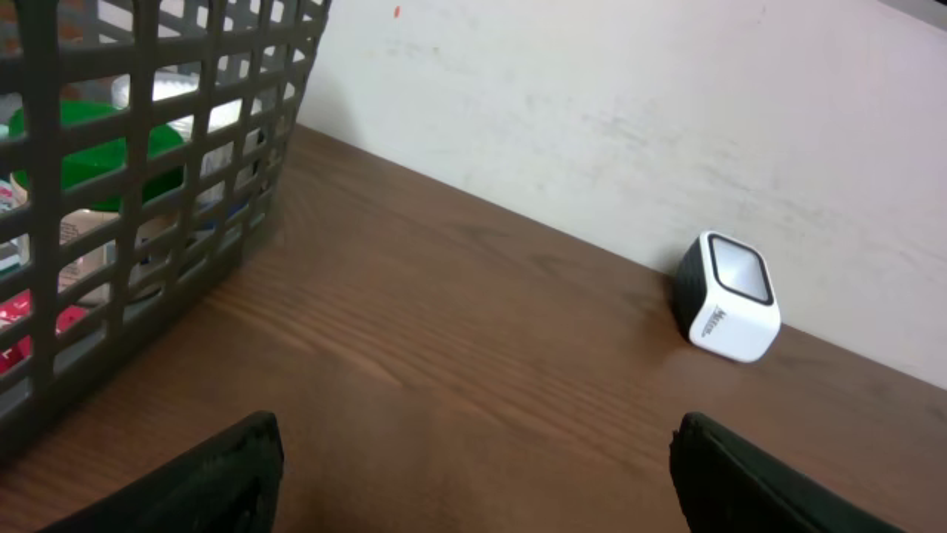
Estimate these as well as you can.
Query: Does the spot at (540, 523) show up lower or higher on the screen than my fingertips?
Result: Lower
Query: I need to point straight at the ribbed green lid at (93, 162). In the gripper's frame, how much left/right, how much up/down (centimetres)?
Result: Left by 16.5 centimetres and up by 2.3 centimetres
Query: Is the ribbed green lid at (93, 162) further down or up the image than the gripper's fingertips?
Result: Up
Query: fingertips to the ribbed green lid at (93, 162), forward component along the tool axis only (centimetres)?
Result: 13.3 centimetres
